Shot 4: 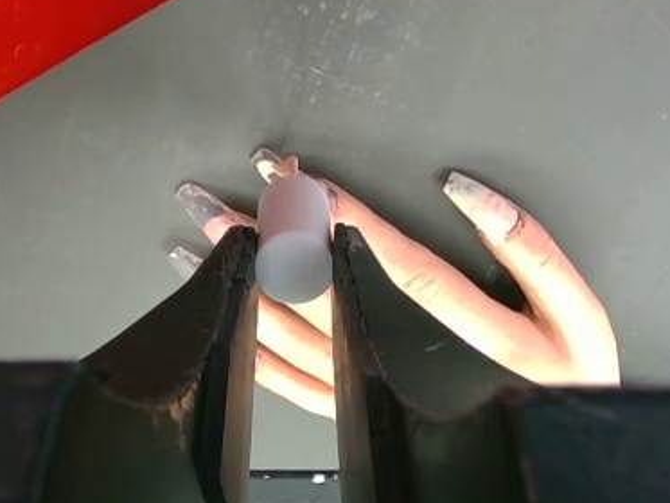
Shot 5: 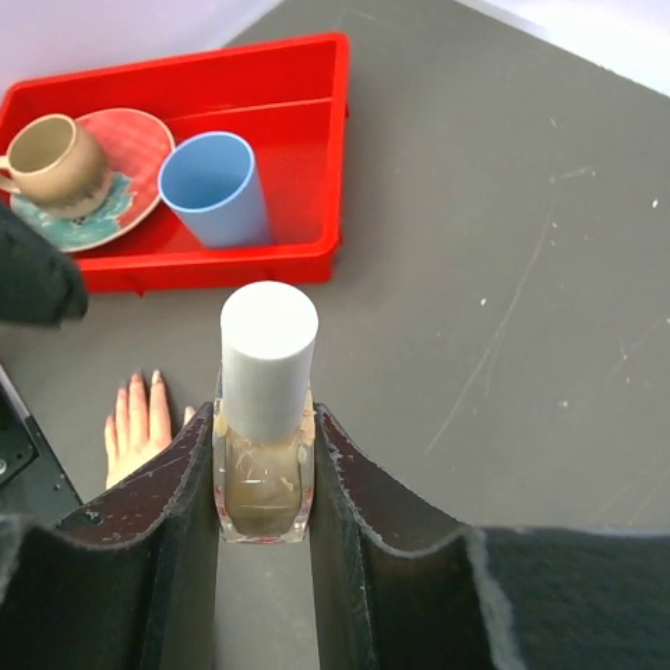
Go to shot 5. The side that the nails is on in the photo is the left.
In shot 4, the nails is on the right.
